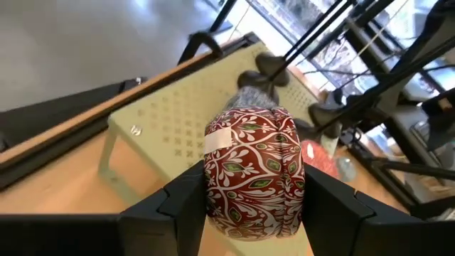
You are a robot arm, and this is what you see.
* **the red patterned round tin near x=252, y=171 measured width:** 4 cm
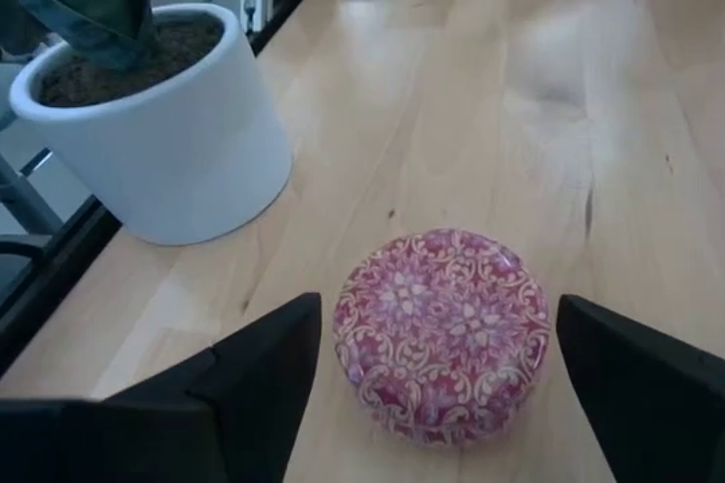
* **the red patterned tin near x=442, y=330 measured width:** 5 cm
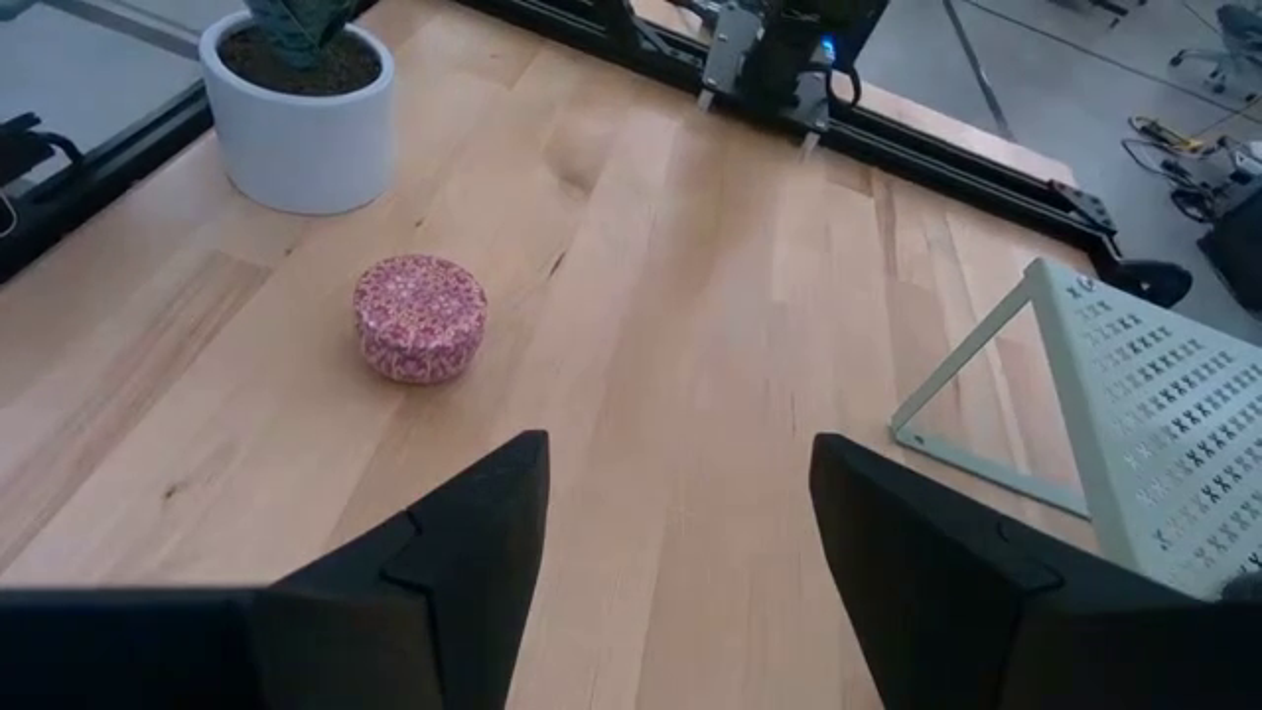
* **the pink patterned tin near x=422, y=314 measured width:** 6 cm
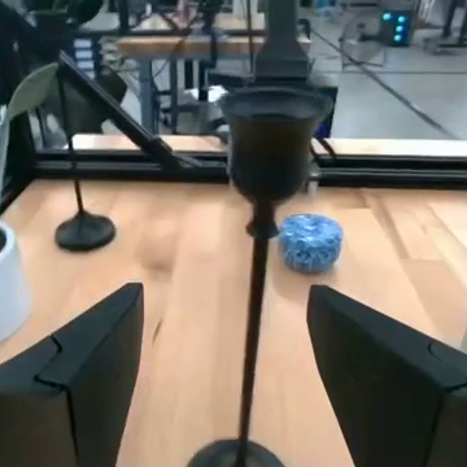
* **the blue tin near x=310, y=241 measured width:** 6 cm
